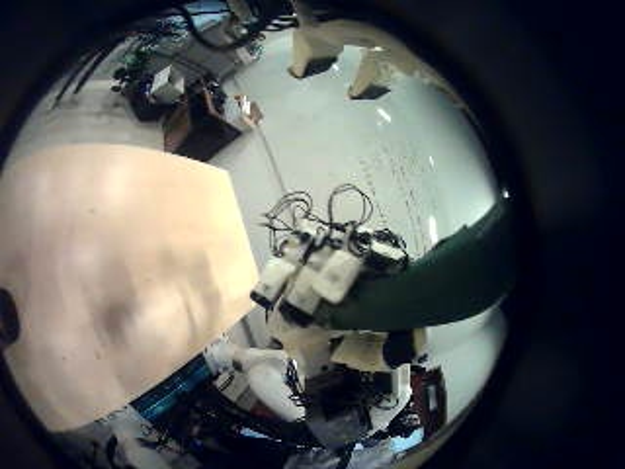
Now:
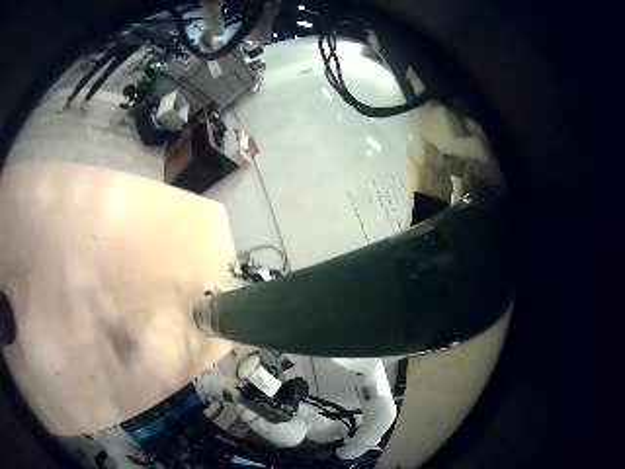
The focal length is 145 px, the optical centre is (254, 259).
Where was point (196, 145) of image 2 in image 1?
[195, 114]
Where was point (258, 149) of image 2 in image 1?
[262, 114]
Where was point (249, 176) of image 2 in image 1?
[253, 142]
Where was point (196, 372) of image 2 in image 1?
[205, 342]
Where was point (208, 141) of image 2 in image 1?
[207, 109]
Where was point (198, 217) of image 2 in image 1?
[200, 184]
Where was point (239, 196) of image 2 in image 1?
[243, 163]
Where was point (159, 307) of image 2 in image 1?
[163, 277]
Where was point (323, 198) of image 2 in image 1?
[333, 164]
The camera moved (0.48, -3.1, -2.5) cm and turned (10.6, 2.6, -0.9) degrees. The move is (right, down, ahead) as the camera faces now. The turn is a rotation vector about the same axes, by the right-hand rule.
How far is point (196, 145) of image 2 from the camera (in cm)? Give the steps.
Match in image 1: (195, 114)
Lens distortion: too large to triangulate
Estimated depth ≈ 110.6 cm
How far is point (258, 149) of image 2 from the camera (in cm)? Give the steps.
Match in image 1: (262, 114)
Lens distortion: too large to triangulate
Estimated depth ≈ 121.9 cm
